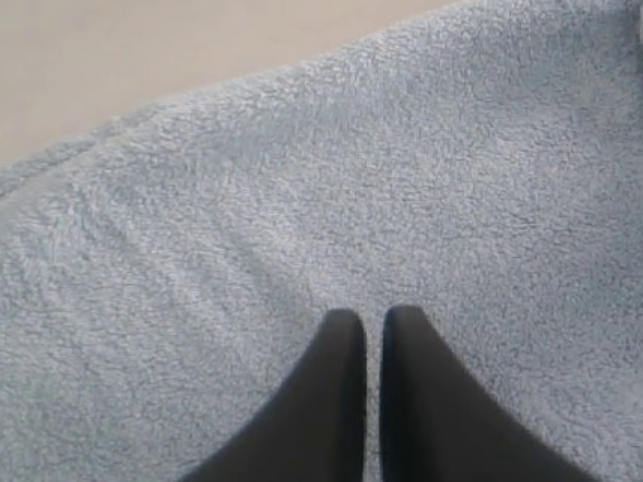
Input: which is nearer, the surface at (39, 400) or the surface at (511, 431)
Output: The surface at (511, 431)
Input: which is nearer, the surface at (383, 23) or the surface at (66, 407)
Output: The surface at (66, 407)
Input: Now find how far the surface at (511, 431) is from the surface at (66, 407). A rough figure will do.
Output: 215 mm
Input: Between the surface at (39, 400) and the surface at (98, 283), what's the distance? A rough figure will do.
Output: 44 mm
